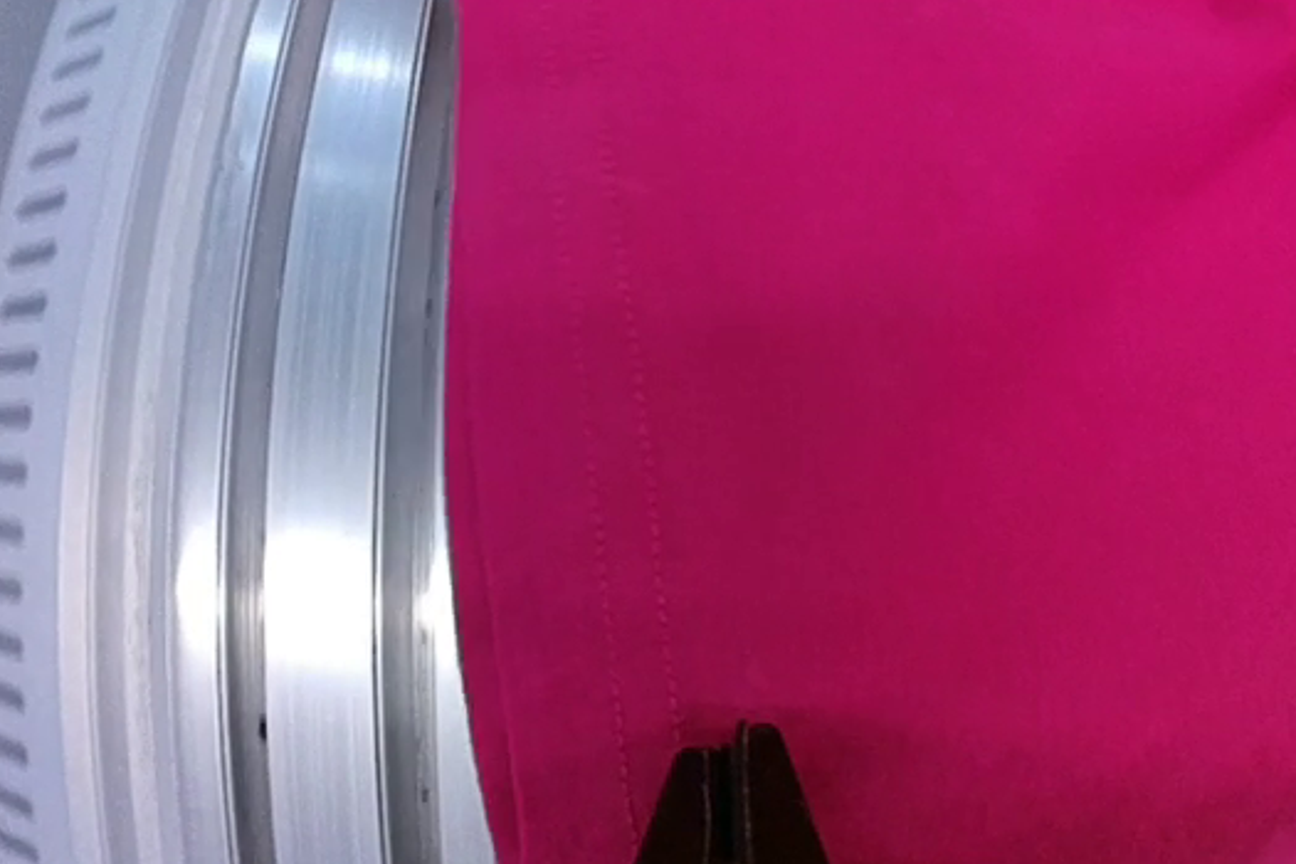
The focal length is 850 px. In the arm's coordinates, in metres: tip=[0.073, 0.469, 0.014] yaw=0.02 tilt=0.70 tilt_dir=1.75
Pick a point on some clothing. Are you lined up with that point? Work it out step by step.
Clothing: pixel (981, 369)
Going straight down, the gripper lands at: (717, 770)
Offset right in the picture: about 0.036 m
Offset up in the picture: about 0.050 m
Picture right, in the arm's axes = (cos(yaw), sin(yaw)) = (cos(0.02), sin(0.02)) = (1.000, 0.020)
Picture up, in the arm's axes = (-sin(yaw), cos(yaw)) = (-0.020, 1.000)
Move = offset right * picture right + offset up * picture up = 0.036 * (1.000, 0.020) + 0.050 * (-0.020, 1.000) = (0.035, 0.051) m
Target = tip + move = (0.073, 0.469) + (0.035, 0.051) = (0.108, 0.520) m
Length of the move = sqrt(0.035^2 + 0.051^2) = 0.062 m
Lined up (within 0.02 m)? 0.062 >= 0.02, so no
